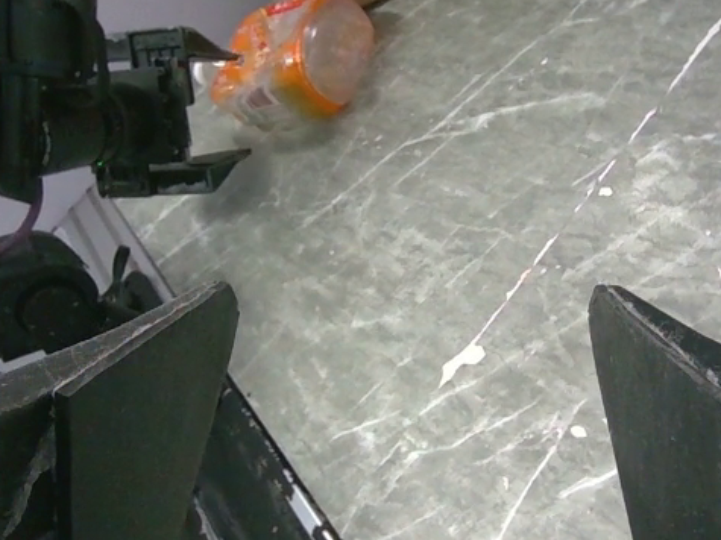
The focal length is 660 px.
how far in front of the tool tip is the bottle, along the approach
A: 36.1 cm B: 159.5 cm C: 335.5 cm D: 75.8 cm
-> A
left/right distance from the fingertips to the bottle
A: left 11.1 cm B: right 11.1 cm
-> A
